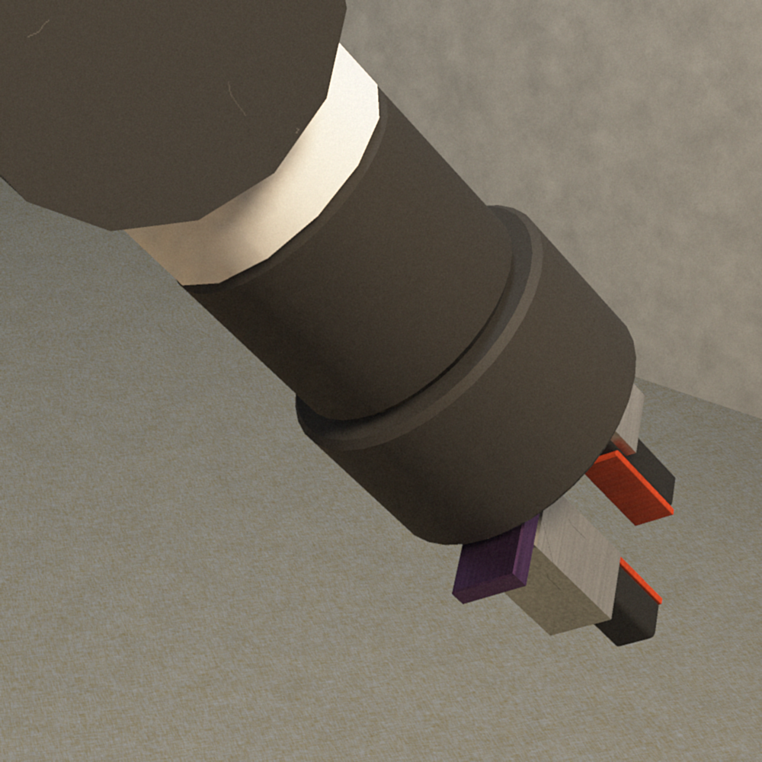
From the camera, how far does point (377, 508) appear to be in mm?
2660

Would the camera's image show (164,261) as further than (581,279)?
No

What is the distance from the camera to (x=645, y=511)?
58.9 cm

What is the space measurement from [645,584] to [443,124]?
8.992 feet

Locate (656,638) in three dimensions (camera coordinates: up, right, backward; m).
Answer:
(-0.309, 0.330, -2.358)

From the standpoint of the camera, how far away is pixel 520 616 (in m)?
2.397

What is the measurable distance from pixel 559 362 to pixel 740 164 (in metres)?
2.465

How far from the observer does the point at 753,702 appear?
223.1 centimetres

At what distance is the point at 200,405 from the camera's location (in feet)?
9.723

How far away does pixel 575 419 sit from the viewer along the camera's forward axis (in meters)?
0.506

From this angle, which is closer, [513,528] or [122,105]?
[122,105]

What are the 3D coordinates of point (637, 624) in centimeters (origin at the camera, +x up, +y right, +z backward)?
(-6.9, 7.2, -55.5)

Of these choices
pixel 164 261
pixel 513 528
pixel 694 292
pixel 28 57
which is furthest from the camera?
pixel 694 292

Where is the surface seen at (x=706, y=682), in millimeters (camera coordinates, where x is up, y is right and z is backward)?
(-348, 376, -2269)

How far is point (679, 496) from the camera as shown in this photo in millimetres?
2728

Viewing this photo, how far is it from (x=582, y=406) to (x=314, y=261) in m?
0.085

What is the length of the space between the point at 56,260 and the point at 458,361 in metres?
3.123

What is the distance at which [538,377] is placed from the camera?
1.630 feet

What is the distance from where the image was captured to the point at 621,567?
1.829ft

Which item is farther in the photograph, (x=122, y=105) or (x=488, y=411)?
(x=488, y=411)

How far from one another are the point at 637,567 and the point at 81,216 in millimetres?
2156

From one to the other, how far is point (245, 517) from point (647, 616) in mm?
2081

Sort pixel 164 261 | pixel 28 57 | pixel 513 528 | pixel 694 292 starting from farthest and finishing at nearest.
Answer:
pixel 694 292 → pixel 513 528 → pixel 164 261 → pixel 28 57
